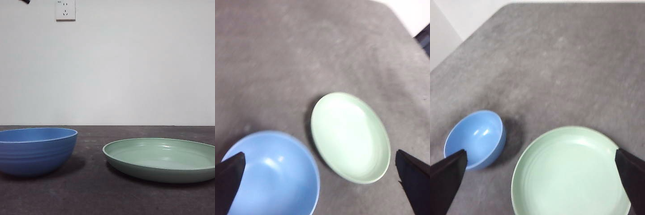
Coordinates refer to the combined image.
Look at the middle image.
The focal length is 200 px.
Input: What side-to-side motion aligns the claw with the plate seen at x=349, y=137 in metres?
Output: 0.060 meters to the right.
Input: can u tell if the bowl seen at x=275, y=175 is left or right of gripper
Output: Left.
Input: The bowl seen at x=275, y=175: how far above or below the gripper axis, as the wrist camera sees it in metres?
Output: 0.143 meters down.
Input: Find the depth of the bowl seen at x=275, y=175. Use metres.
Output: Approx. 0.323 meters.
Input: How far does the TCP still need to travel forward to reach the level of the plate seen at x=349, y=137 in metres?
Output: Approx. 0.285 meters.
